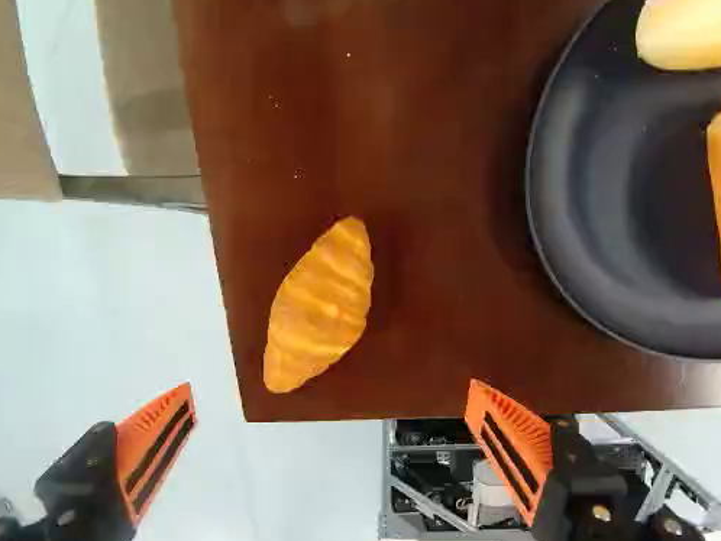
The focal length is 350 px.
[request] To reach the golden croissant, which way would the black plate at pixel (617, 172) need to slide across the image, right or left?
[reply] left
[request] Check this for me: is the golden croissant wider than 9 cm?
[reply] no
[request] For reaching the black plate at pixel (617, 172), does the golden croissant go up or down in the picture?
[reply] up
